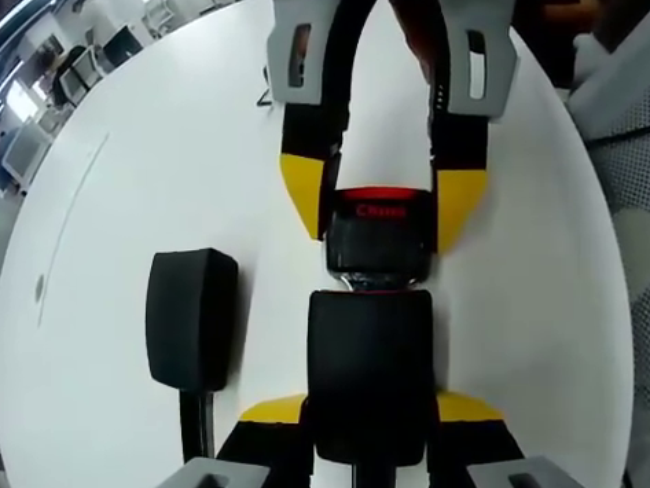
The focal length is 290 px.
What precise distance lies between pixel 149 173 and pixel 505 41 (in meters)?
0.285

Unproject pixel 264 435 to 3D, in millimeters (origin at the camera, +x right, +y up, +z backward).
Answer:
(-20, -55, -71)

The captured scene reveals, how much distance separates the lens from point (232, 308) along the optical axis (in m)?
0.151

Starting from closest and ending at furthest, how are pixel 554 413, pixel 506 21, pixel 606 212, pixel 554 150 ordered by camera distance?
1. pixel 506 21
2. pixel 554 413
3. pixel 606 212
4. pixel 554 150

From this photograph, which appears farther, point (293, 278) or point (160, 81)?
point (160, 81)

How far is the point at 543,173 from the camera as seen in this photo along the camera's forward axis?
0.459 feet

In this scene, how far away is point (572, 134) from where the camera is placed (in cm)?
14.5

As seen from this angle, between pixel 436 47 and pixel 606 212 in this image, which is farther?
pixel 606 212

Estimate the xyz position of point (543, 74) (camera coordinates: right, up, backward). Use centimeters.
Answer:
(18.9, 15.9, -17.5)

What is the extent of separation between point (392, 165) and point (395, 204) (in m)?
0.050

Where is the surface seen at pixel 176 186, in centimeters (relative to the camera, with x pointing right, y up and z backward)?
(-12.3, 4.7, -21.5)

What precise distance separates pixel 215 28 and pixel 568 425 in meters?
0.669

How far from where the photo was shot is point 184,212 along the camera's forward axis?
0.653 feet

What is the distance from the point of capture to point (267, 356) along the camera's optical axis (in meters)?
0.141

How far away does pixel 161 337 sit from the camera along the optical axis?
0.131 metres

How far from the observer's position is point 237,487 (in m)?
0.046

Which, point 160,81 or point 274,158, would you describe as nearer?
point 274,158

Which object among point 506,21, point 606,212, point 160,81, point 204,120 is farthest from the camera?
point 160,81

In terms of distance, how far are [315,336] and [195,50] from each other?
19.06 inches

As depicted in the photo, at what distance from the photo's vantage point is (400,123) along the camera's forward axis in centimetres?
18.1

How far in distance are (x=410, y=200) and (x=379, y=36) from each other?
226 mm

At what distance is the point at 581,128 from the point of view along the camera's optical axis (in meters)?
0.154

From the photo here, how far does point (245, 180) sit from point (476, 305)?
163 millimetres
